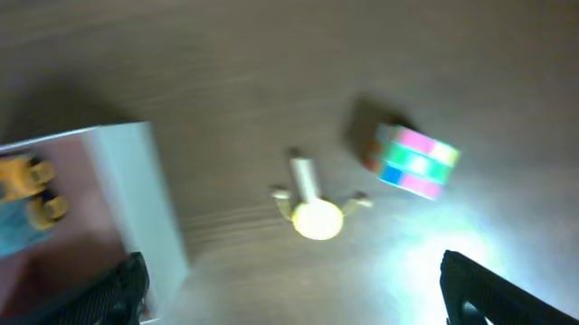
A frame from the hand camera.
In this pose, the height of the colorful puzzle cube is 55 mm.
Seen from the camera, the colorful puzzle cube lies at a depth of 288 mm.
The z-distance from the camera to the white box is 249 mm.
